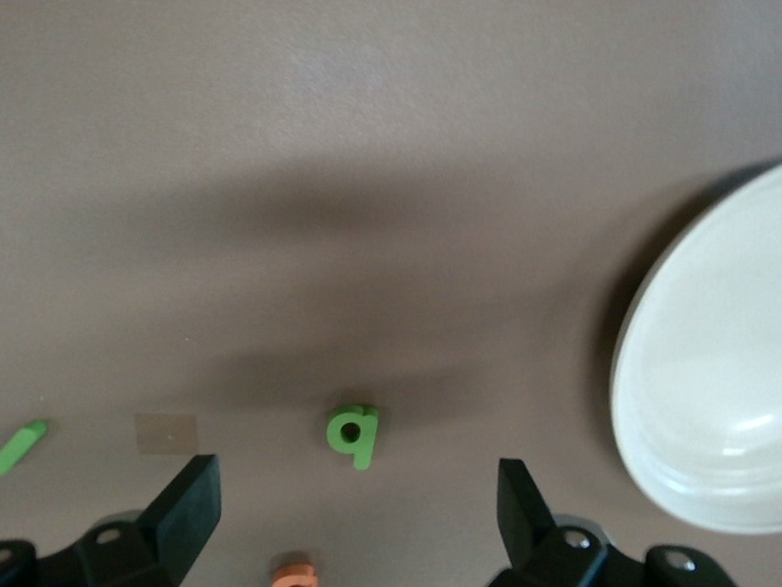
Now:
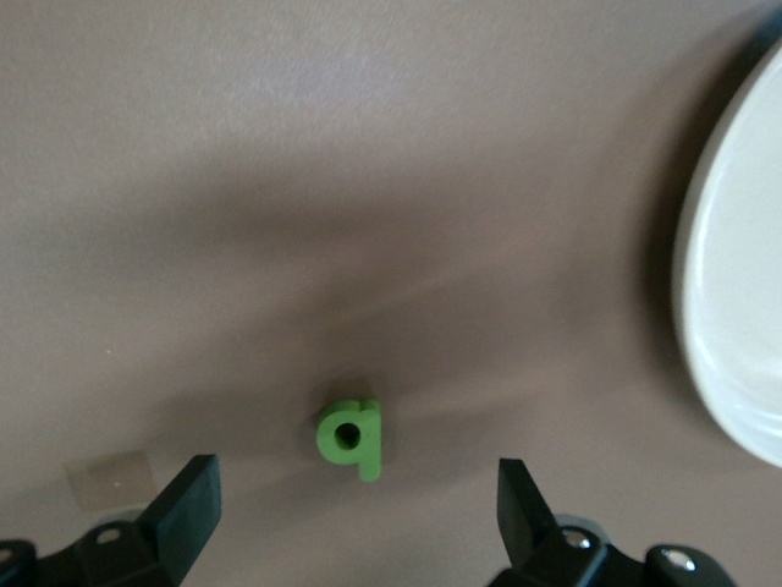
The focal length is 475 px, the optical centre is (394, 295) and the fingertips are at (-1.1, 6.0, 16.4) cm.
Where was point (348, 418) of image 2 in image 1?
[352, 419]
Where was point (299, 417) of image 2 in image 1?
[316, 410]
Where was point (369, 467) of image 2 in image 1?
[362, 458]
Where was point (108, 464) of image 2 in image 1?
[166, 419]
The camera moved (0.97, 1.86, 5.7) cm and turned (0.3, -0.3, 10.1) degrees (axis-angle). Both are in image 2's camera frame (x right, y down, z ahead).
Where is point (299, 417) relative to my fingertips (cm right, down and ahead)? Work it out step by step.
In image 1: (316, 410)
Lens distortion: small
Corrected for the turn = (316, 410) rotated by (-0.3, 0.3, -10.1) degrees = (340, 424)
Disparity in x = 340 - 299 = 41 px
Pixels from centre = 340 - 394 = -54 px
Depth = (focal length × move right - pixels from centre × move ahead) / disparity = (475 × 0.97 - (-54) × 5.7) / 41 = (460.75 - (-307.8)) / 41 = 768.55 / 41 = 18.7 cm
Right of the camera = (x - centre x) × depth / focal length = (299 - 394) × 18.7 / 475 = -3.7 cm
Down from the camera = (y - centre y) × depth / focal length = (417 - 295) × 18.7 / 475 = 4.8 cm
From the fingertips = (right, down, depth) - fingertips = (-3.7, 4.8, 18.7) - (-1.1, 6.0, 16.4) = (-2.6, -1.2, 2.3) cm
Between the fingers? no
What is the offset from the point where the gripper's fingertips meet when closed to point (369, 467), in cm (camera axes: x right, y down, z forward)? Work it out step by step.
In image 1: (362, 458)
Lens distortion: small
Corrected for the turn = (362, 458) rotated by (-0.3, 0.3, -10.1) degrees = (394, 464)
Disparity in x = 394 - 369 = 25 px
Pixels from centre = 394 - 394 = 0 px
Depth = (focal length × move right - pixels from centre × move ahead) / disparity = (475 × 0.97 - 0 × 5.7) / 25 = (460.75 - 0) / 25 = 460.75 / 25 = 18.4 cm
Right of the camera = (x - centre x) × depth / focal length = (369 - 394) × 18.4 / 475 = -1.0 cm
Down from the camera = (y - centre y) × depth / focal length = (467 - 295) × 18.4 / 475 = 6.7 cm
From the fingertips = (right, down, depth) - fingertips = (-1.0, 6.7, 18.4) - (-1.1, 6.0, 16.4) = (0.1, 0.7, 2.0) cm
Between the fingers? no
